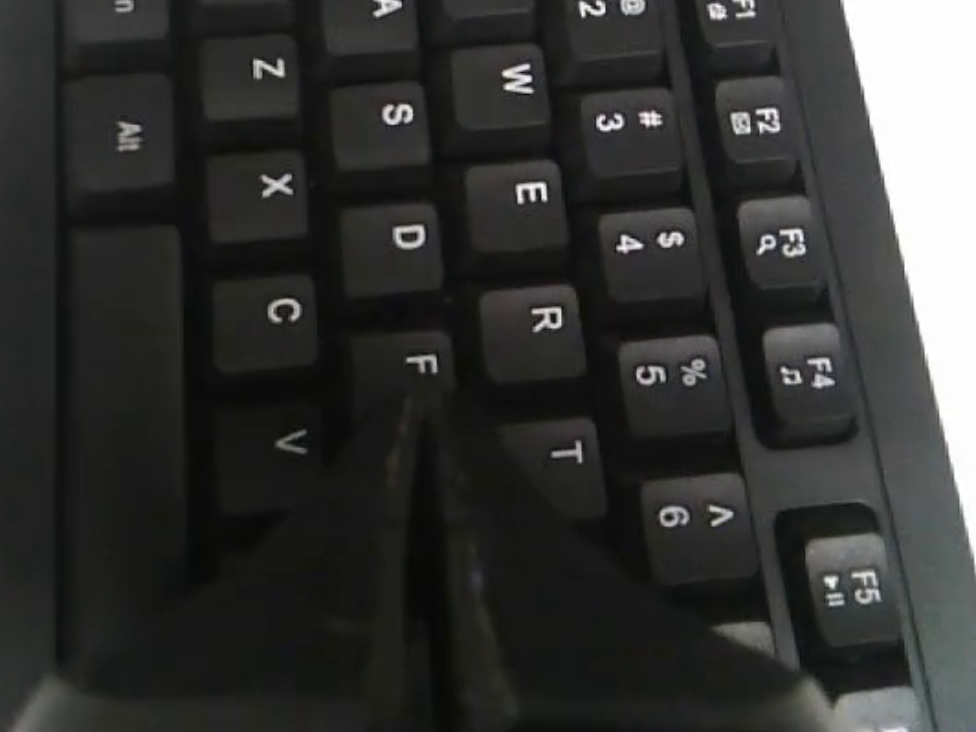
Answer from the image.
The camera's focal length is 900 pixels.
alignment offset from the gripper's centerline to the keyboard located at [397, 127] (cm; positive means left and down):
[0.3, -4.4]
jaw tips to the keyboard located at [397, 127] forward along the tool axis (cm):
3.4
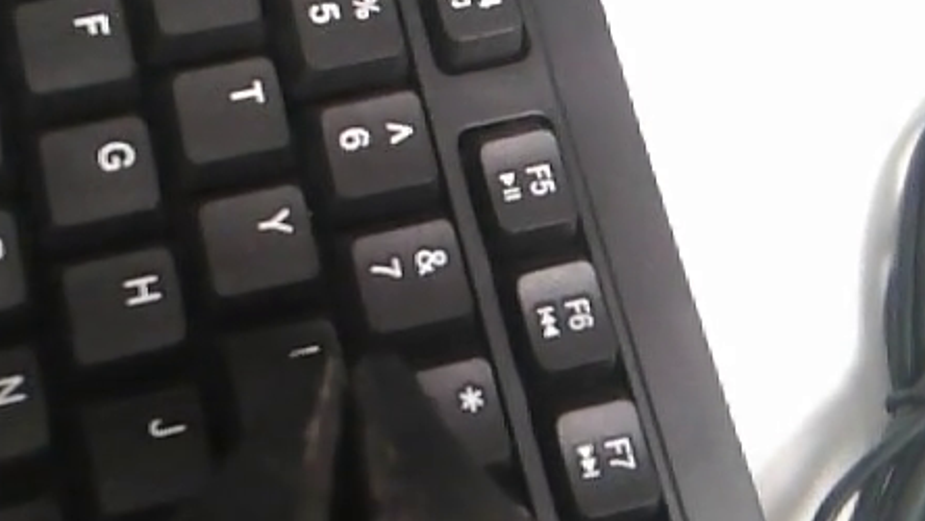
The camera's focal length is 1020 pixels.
alignment offset from the gripper's centerline to the keyboard located at [88, 51] (cm; count left and down as positive):
[3.5, -4.3]
jaw tips to the keyboard located at [88, 51] forward along the tool axis (cm):
3.9
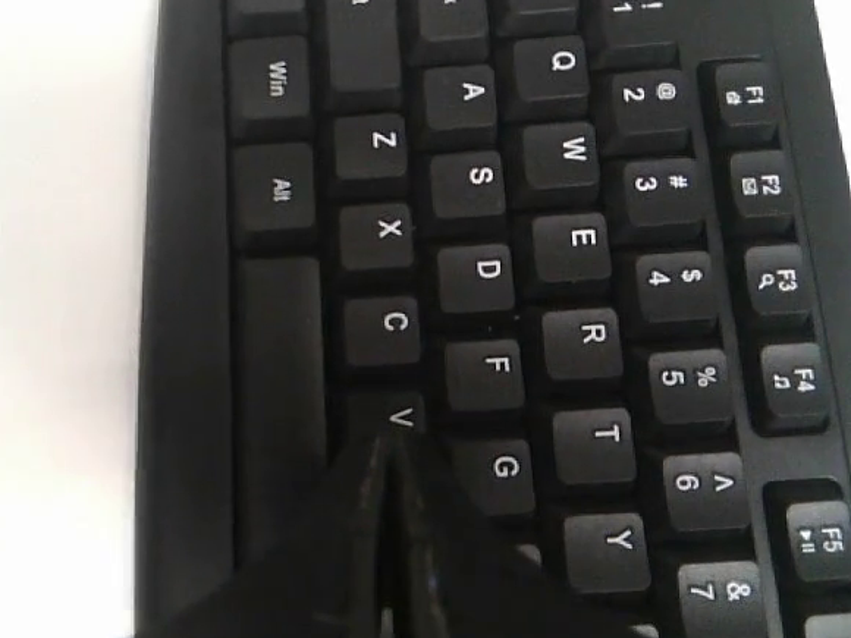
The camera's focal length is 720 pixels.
alignment offset from the gripper's centerline to the space bar located at [279, 396] (cm; count left and down as positive):
[2.1, -1.2]
jaw tips to the space bar located at [279, 396] forward along the tool axis (cm):
2.3
